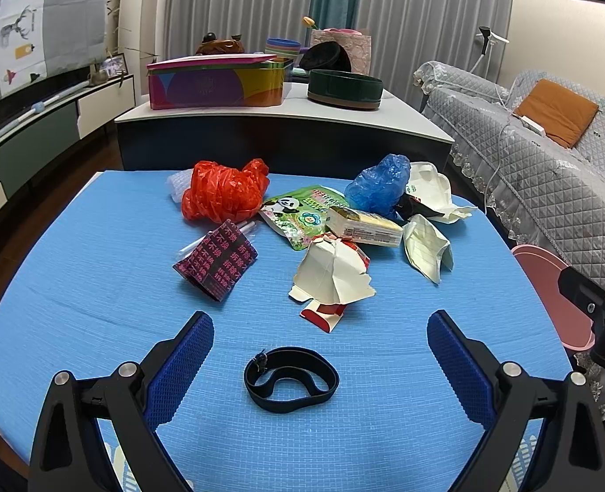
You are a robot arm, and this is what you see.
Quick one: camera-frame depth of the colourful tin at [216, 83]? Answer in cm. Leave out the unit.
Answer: 35.7
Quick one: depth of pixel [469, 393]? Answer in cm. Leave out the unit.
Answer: 6.5
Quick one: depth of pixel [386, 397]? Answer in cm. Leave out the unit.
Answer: 18.1
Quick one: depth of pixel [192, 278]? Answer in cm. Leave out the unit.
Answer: 22.7
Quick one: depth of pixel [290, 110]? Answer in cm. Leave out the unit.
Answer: 38.4
